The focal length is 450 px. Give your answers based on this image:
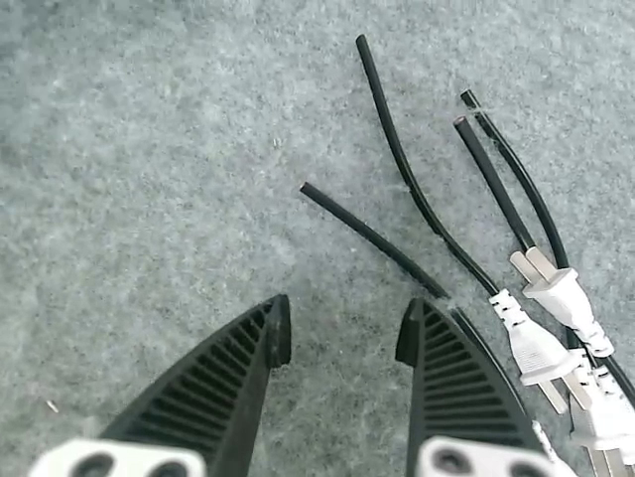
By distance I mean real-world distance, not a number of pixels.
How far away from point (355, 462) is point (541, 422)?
0.09 m

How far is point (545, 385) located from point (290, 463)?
0.356ft

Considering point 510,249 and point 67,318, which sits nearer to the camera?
point 67,318

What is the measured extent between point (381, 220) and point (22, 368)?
13.3 cm

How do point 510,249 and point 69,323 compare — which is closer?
point 69,323

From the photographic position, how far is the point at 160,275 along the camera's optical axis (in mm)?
153

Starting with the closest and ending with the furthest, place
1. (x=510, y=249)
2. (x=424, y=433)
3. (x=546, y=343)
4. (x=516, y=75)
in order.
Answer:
(x=424, y=433) < (x=546, y=343) < (x=510, y=249) < (x=516, y=75)

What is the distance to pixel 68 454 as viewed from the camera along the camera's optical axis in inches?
2.78

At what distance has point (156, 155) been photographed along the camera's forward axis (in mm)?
161

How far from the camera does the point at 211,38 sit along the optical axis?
0.18m

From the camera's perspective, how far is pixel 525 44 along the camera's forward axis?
23.4cm

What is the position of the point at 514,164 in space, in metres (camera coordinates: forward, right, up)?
(0.212, 0.088, 0.035)

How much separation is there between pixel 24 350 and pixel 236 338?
0.241ft

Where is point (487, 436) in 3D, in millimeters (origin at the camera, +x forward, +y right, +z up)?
(82, 29, -36)

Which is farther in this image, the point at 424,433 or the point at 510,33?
the point at 510,33

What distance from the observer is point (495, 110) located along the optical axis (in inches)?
8.59

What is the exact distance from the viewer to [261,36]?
0.18m

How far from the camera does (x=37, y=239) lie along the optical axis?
0.470ft

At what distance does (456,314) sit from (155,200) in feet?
0.41

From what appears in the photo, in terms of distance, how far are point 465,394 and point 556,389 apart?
118mm

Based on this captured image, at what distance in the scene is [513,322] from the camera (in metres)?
0.19

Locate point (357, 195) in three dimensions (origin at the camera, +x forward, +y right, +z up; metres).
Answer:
(0.183, 0.012, 0.018)

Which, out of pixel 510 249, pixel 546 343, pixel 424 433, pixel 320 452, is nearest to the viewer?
pixel 424 433
